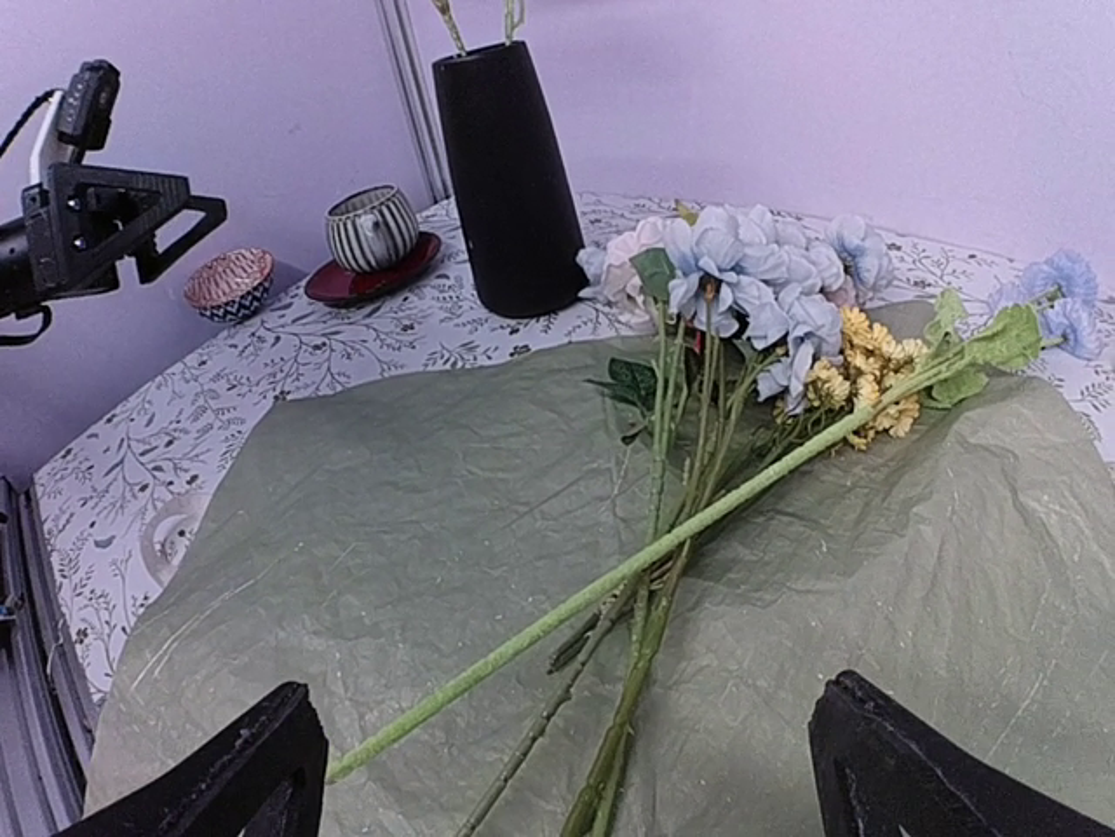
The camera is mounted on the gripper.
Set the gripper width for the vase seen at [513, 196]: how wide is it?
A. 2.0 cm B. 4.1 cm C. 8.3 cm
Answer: C
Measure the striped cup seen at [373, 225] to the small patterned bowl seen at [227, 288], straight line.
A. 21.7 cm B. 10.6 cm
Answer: A
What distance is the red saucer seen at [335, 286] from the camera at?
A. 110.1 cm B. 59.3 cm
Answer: B
